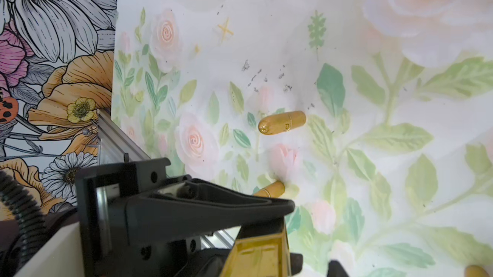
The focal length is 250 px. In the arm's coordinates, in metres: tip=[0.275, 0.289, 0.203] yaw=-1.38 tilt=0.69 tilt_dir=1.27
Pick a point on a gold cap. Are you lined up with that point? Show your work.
Gold cap: at (251, 266)
Spot straight below the gripper: (392, 156)
Gap right in the image ≈ -0.003 m
Gap up in the image ≈ 0.007 m, after correcting for the viewing angle (in raw pixels, the point is below the landing spot)
Image right, in the arm's axes = (cos(yaw), sin(yaw)) = (cos(-1.38), sin(-1.38)) = (0.190, -0.982)
Image up, in the arm's axes = (-sin(yaw), cos(yaw)) = (0.982, 0.190)
Move = gap right · image right + gap up · image up = -0.003 · (0.190, -0.982) + 0.007 · (0.982, 0.190) = (0.006, 0.004) m
Target = tip + move = (0.275, 0.289) + (0.006, 0.004) = (0.281, 0.293) m
Length of the move = √(0.006² + 0.004²) = 0.007 m
Lined up (within 0.02 m)? 0.007 < 0.02, so yes
